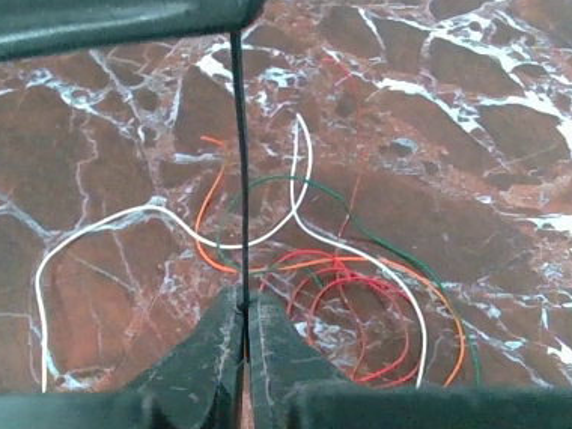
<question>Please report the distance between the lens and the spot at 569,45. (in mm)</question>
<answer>518 mm</answer>
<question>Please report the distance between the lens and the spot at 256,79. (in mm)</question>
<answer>477 mm</answer>
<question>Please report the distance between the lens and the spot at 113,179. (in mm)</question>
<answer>412 mm</answer>
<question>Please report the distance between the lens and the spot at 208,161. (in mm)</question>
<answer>425 mm</answer>
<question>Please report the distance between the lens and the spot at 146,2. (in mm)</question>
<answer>75 mm</answer>
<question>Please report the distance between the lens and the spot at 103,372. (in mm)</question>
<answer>331 mm</answer>
